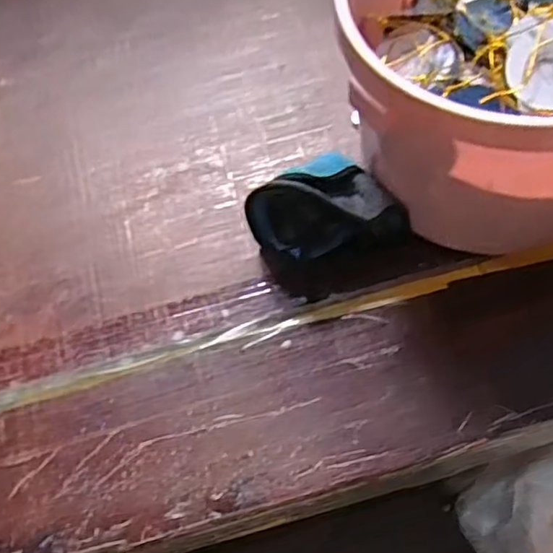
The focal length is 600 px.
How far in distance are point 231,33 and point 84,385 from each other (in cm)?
35.1

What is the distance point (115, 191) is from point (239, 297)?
0.471 ft

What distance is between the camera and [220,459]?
15.19 inches

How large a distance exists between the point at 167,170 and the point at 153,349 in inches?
6.25

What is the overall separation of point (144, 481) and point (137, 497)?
11 millimetres

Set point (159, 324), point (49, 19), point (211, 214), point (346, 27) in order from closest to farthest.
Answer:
point (346, 27)
point (159, 324)
point (211, 214)
point (49, 19)

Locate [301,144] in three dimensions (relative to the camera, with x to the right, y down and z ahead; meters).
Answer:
(0.023, -0.102, 0.523)

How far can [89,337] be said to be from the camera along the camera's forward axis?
17.78 inches

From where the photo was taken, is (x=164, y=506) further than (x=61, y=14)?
No

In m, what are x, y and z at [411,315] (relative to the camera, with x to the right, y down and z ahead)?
(0.097, 0.029, 0.426)

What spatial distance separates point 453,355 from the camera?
1.328 feet

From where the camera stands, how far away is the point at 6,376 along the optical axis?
1.456 feet

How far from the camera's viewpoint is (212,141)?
0.537 m

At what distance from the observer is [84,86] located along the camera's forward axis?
59.4 cm

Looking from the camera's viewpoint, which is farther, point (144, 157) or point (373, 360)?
point (144, 157)

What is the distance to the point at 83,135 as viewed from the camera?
1.837 feet

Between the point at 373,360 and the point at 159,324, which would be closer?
the point at 373,360

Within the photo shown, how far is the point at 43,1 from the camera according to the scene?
26.31 inches

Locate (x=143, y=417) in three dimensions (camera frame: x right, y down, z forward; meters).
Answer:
(-0.090, 0.098, 0.413)

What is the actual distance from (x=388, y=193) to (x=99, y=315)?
0.739 feet

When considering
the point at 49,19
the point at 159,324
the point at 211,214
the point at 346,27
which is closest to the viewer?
the point at 346,27

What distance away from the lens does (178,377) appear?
16.75 inches
